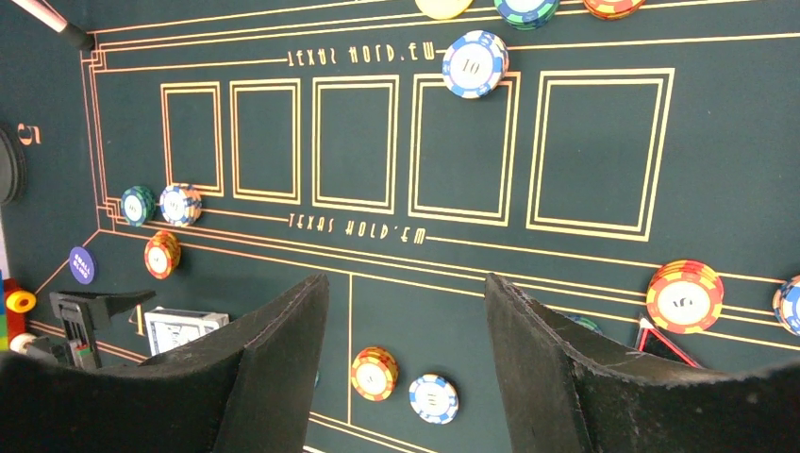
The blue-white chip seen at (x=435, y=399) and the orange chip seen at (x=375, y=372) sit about 5.4 centimeters from each other.
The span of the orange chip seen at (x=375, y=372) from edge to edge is 4.3 centimeters.
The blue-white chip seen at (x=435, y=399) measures 4.3 centimeters across.
